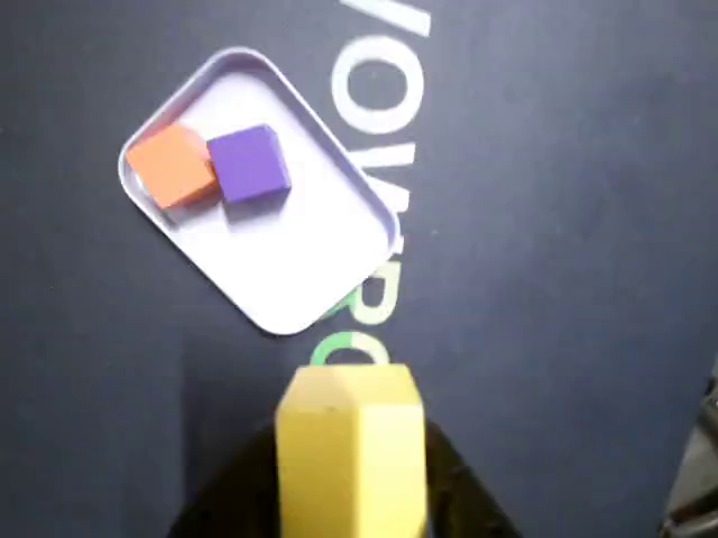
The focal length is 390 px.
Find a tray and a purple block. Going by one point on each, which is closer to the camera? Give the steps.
Tray: pixel (282, 263), depth ≈ 19.1 cm
Purple block: pixel (249, 163), depth ≈ 15.7 cm
Comparison: 15.7 < 19.1
Closer to the camera: purple block
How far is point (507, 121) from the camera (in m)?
0.18
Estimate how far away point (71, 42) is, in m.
0.16
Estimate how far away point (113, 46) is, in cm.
16.3
